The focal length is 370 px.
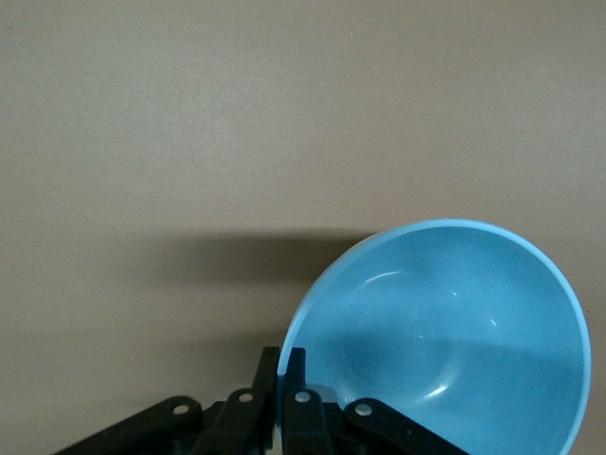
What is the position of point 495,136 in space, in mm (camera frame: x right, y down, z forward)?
(122, -61, 234)

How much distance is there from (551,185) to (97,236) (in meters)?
0.289

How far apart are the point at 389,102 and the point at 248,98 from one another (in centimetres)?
8.4

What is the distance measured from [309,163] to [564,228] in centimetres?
18.3

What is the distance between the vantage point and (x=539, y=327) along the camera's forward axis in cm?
16.0

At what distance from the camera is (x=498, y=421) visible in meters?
0.171

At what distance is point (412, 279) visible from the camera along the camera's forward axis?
0.178 meters

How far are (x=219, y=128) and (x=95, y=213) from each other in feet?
0.280

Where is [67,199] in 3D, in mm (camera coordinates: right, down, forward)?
(-133, -18, 204)

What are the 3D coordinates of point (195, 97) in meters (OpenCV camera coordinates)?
(-0.062, -0.076, 0.206)

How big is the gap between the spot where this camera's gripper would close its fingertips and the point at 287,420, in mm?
60

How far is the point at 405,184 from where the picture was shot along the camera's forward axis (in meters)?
0.230

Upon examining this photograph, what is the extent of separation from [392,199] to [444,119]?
0.194 ft

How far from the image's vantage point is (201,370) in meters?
0.228

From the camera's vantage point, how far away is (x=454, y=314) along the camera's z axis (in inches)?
7.17

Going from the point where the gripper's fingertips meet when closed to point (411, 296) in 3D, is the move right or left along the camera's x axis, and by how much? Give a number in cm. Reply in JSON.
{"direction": "right", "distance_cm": 6.3}

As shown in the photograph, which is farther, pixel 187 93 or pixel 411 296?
pixel 187 93

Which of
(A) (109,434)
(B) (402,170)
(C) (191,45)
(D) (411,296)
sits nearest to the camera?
(A) (109,434)

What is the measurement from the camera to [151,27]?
0.198 meters

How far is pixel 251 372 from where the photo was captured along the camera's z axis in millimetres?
233

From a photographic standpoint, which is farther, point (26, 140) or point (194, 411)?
point (26, 140)

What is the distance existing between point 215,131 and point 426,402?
0.186 meters

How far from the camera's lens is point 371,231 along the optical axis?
23.1 centimetres

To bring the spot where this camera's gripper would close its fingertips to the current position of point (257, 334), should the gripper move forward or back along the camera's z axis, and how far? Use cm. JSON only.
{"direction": "forward", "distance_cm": 6.6}

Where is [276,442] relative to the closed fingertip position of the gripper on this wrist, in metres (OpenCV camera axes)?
(-0.008, 0.068, 0.062)

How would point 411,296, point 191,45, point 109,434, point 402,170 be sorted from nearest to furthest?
point 109,434
point 411,296
point 191,45
point 402,170

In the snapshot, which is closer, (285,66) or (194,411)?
(194,411)
